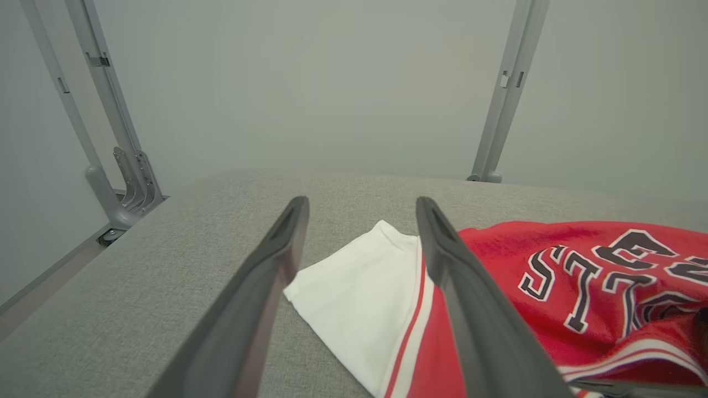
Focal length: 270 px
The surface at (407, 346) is 0 centimetres above the bed.
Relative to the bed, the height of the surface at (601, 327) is 2 centimetres.
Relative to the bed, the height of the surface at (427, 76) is 10 centimetres.
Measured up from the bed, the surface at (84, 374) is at 0 centimetres.
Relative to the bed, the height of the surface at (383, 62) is 13 centimetres.
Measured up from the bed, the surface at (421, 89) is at 7 centimetres.
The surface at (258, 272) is 14 centimetres above the bed.
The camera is 20 centimetres above the bed.
